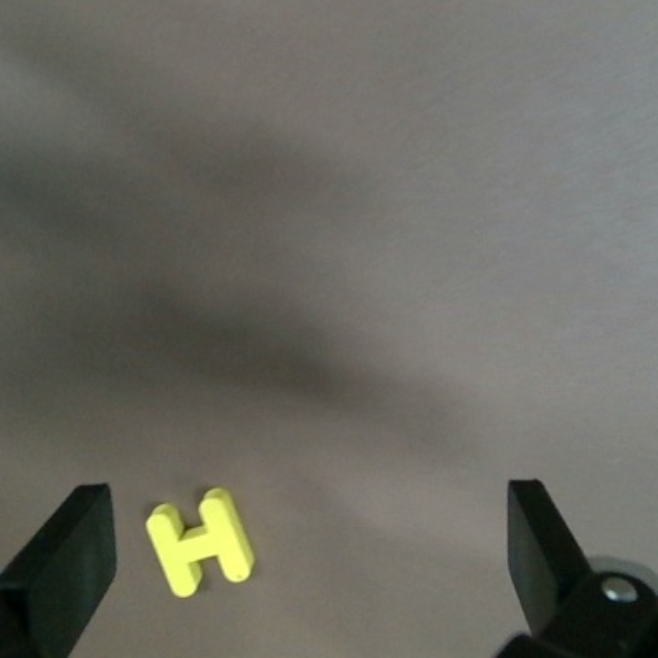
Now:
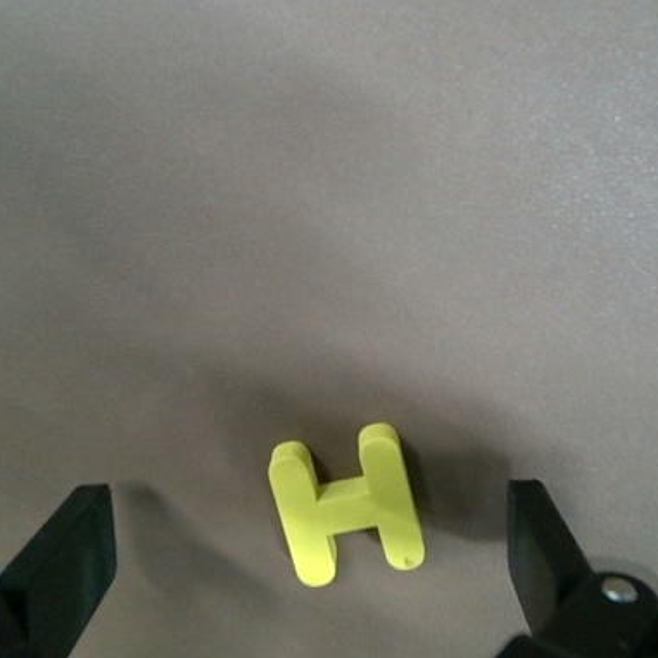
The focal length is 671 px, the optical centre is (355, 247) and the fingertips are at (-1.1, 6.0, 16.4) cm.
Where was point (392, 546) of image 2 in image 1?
[229, 566]
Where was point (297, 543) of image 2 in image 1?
[169, 568]
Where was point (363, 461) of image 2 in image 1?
[205, 515]
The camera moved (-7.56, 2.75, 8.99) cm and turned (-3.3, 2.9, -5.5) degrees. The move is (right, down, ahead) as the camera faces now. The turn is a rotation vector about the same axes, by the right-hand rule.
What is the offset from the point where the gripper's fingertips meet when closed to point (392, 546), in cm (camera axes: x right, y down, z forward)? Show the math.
Match in image 1: (229, 566)
Lens distortion: small
With the camera's turn undone = (229, 566) rotated by (3.3, -2.9, 5.5) degrees = (169, 508)
Disparity in x = 169 - 392 = -223 px
Pixels from centre = 169 - 355 = -186 px
Depth = (focal length · move right - pixels from centre · move ahead) / disparity = (671 · (-7.56) - (-186) · 8.99) / (-223) = (-5072.76 - (-1672.14)) / (-223) = -3400.62 / (-223) = 15.2 cm
Right of the camera = (x - centre x) · depth / focal length = (392 - 355) · 15.2 / 671 = 0.8 cm
Down from the camera = (y - centre y) · depth / focal length = (546 - 247) · 15.2 / 671 = 6.8 cm
From the fingertips = (right, down, depth) - fingertips = (0.8, 6.8, 15.2) - (-1.1, 6.0, 16.4) = (1.9, 0.8, -1.2) cm
Between the fingers? yes
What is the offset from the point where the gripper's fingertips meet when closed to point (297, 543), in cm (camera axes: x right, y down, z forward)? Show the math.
Match in image 1: (169, 568)
Lens distortion: small
With the camera's turn undone = (169, 568) rotated by (3.3, -2.9, 5.5) degrees = (109, 506)
Disparity in x = 109 - 297 = -188 px
Pixels from centre = 109 - 355 = -246 px
Depth = (focal length · move right - pixels from centre · move ahead) / disparity = (671 · (-7.56) - (-246) · 8.99) / (-188) = (-5072.76 - (-2211.54)) / (-188) = -2861.22 / (-188) = 15.2 cm
Right of the camera = (x - centre x) · depth / focal length = (297 - 355) · 15.2 / 671 = -1.3 cm
Down from the camera = (y - centre y) · depth / focal length = (543 - 247) · 15.2 / 671 = 6.7 cm
From the fingertips = (right, down, depth) - fingertips = (-1.3, 6.7, 15.2) - (-1.1, 6.0, 16.4) = (-0.2, 0.7, -1.2) cm
Between the fingers? yes
